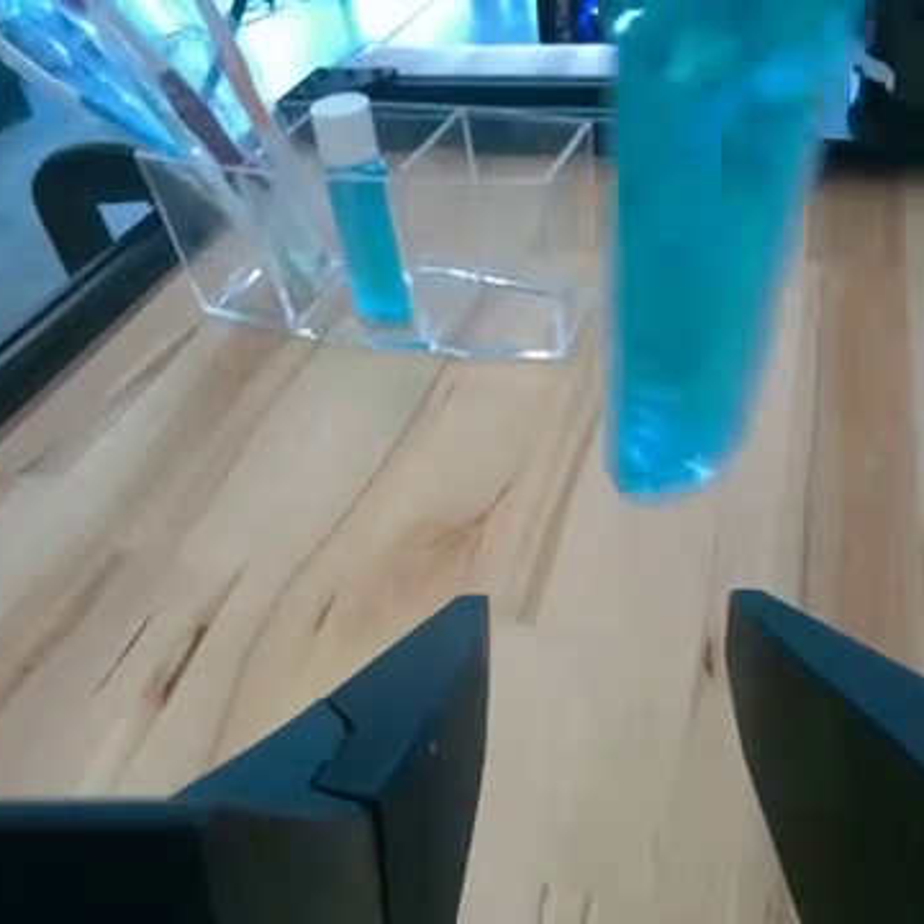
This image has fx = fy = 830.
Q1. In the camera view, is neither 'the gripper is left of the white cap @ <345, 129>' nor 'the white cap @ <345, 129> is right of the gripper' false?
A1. no

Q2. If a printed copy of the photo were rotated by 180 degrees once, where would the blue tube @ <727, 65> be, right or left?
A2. left

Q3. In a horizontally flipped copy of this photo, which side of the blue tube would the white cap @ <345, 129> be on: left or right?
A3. right

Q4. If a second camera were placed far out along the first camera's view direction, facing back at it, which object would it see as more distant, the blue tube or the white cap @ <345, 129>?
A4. the blue tube

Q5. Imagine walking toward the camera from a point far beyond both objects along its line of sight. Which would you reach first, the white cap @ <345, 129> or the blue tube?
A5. the white cap

